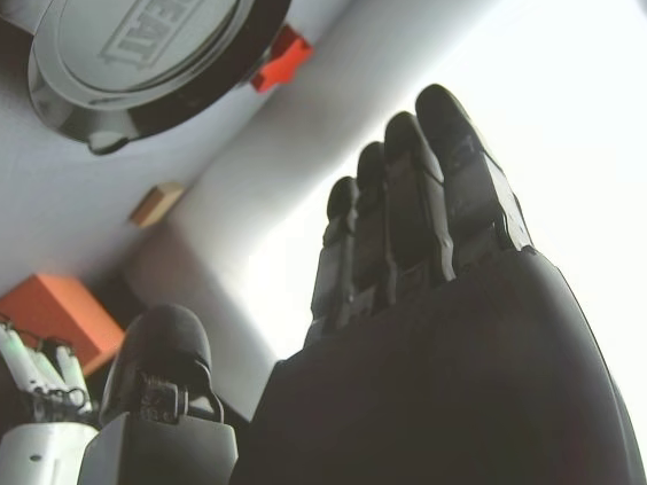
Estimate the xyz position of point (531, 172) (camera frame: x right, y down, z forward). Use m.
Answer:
(0.205, -0.069, 0.362)

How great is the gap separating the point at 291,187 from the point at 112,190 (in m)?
0.18

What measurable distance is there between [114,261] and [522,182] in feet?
1.59

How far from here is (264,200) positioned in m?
0.45

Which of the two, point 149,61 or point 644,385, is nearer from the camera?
point 149,61

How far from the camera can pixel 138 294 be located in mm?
567

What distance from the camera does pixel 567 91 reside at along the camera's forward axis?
1.080ft

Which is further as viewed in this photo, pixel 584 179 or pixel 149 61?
pixel 584 179

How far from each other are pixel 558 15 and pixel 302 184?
28.3 cm

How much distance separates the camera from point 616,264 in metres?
0.37

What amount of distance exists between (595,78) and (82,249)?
508mm

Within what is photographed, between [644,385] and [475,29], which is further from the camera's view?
[644,385]

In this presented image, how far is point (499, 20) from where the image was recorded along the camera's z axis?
32.4 cm

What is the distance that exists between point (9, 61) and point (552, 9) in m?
0.38

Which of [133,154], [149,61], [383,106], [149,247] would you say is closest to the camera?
[149,61]

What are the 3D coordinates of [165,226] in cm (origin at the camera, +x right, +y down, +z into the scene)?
(-20.3, -2.0, 50.4)

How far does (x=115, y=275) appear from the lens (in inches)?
21.49

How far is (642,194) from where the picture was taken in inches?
13.40

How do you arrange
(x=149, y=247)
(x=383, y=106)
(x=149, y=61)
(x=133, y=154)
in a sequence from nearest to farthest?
(x=149, y=61), (x=133, y=154), (x=383, y=106), (x=149, y=247)

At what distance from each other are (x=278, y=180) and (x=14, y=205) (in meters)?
0.24

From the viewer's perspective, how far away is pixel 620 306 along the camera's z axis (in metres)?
0.39

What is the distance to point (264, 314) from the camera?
52.3cm

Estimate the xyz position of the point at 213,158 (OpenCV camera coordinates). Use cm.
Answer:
(-12.3, -9.4, 43.9)
